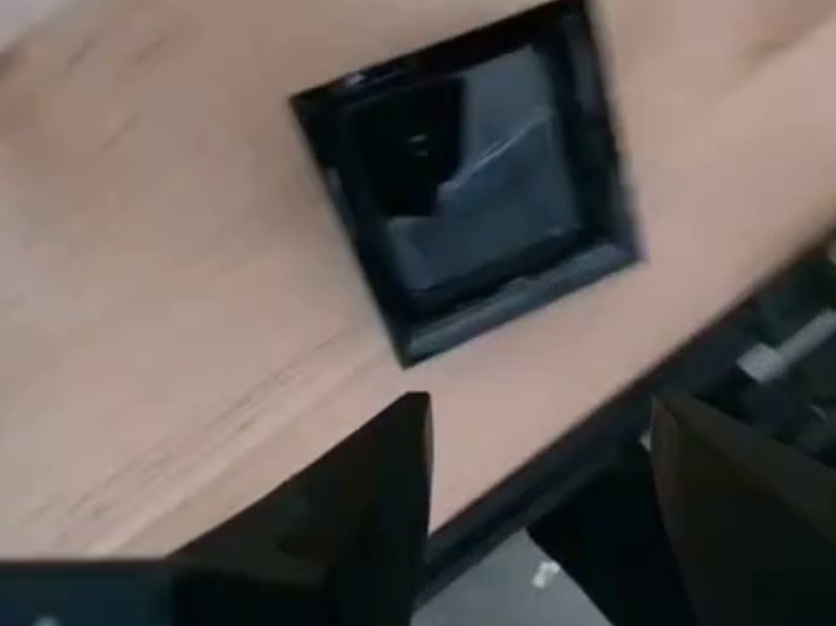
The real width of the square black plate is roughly 5.8 cm.
